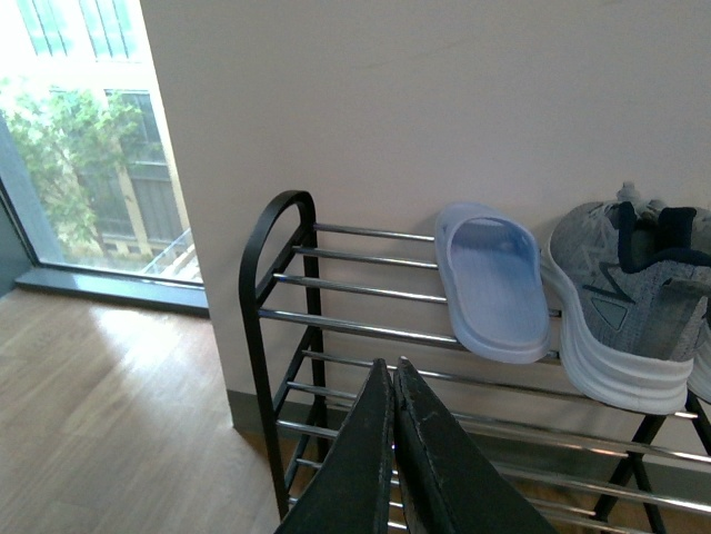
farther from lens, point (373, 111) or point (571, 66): Point (373, 111).
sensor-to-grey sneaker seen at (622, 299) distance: 11.4 inches.
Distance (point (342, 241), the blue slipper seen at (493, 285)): 9.0 inches.
